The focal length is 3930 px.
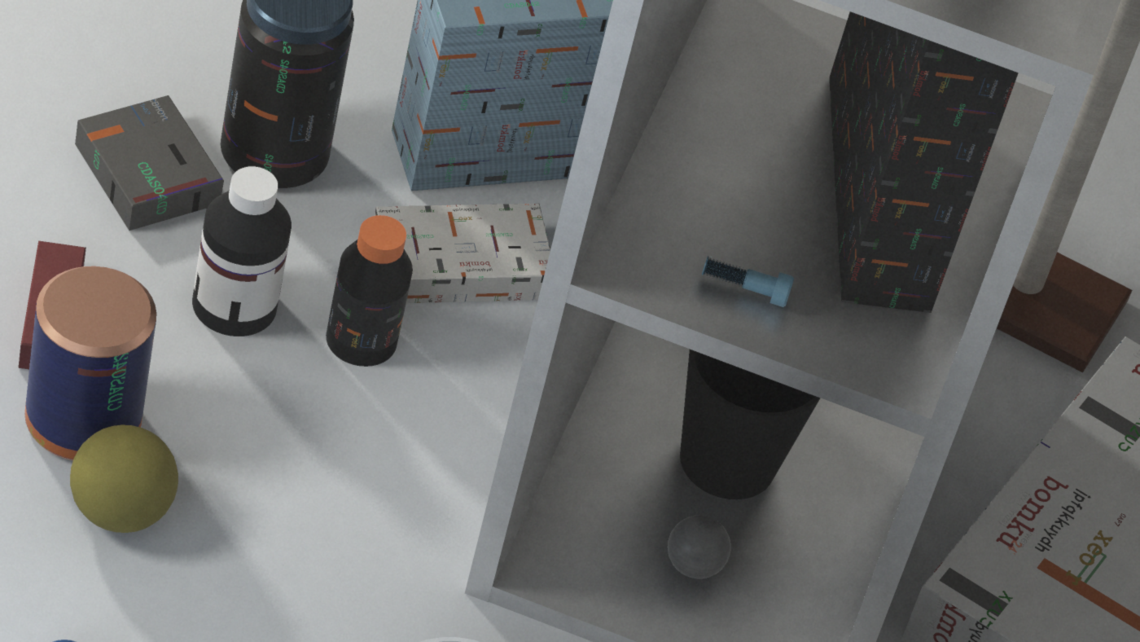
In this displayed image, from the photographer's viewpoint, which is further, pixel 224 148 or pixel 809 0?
pixel 809 0

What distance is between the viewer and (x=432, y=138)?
8.665 feet

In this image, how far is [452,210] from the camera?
2.637m

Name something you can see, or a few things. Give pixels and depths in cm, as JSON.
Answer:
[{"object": "box", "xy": [473, 251], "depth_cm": 261.5}]

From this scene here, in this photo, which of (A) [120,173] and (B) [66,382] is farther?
(A) [120,173]

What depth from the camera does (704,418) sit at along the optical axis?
2.469m

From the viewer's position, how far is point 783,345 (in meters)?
2.232

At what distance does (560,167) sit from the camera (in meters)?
2.698

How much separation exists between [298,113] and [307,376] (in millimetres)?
179

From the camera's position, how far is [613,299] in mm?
2233

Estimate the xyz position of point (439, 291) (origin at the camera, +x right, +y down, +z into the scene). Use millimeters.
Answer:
(-87, -20, 2604)

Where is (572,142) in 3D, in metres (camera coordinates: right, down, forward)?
(0.001, -0.122, 2.682)

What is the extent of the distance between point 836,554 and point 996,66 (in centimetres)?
48.8

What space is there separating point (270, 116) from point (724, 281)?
18.15 inches

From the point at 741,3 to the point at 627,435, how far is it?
307 millimetres

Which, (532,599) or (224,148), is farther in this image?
(224,148)

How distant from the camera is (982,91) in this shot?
2.133m

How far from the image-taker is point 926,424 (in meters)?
2.219
